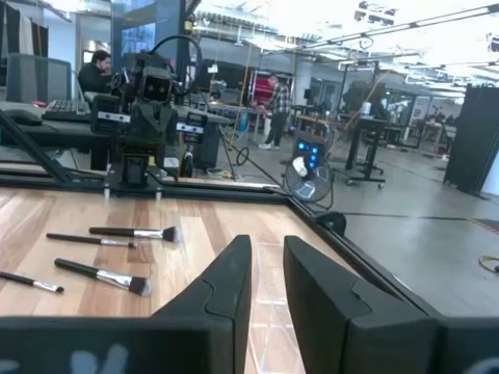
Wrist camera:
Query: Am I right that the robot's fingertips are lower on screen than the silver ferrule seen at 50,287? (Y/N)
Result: N.
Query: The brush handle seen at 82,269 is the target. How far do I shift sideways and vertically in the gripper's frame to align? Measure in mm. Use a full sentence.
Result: Aligning the claw with the brush handle seen at 82,269 in the gripper frame takes 205 millimeters left and 192 millimeters down.
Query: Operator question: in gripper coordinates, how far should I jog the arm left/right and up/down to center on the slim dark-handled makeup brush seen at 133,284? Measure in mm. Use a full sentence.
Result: The sideways and vertical offset from the gripper's axis to the slim dark-handled makeup brush seen at 133,284 is 135 millimeters left and 200 millimeters down.
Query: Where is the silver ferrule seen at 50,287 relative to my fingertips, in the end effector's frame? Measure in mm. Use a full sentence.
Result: Measured from the fingertips in the tool frame, the silver ferrule seen at 50,287 lies 226 millimeters left, 190 millimeters down and 231 millimeters forward.
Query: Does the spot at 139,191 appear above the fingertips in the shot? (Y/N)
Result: Y.
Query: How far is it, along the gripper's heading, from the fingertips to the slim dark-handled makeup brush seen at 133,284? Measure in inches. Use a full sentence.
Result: Counting only the direction the gripper points, the slim dark-handled makeup brush seen at 133,284 is ahead of the jaw tips by 9.9 inches.
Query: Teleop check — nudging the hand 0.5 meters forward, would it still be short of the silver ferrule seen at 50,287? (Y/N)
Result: N
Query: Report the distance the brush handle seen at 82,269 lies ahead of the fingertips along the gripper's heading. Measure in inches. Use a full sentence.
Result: The approach depth from the fingertips to the brush handle seen at 82,269 is about 10.6 inches.
